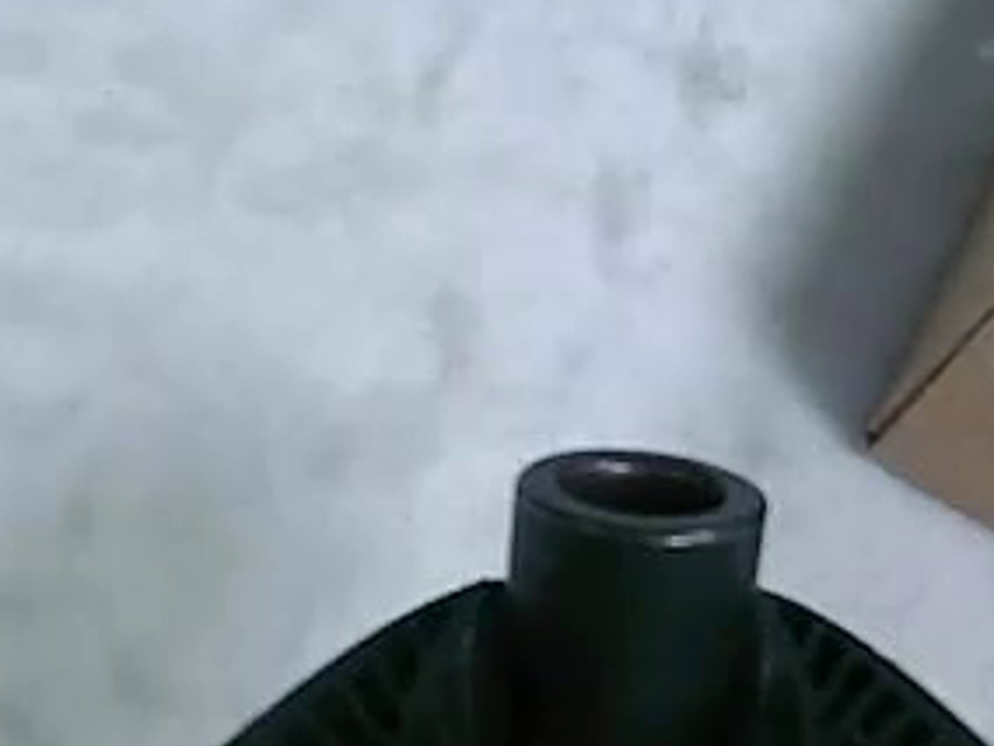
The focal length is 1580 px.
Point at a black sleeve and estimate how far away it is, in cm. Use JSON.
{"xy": [621, 705], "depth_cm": 12.1}
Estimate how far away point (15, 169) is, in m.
0.223
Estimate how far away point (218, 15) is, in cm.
24.0
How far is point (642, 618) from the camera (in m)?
0.120
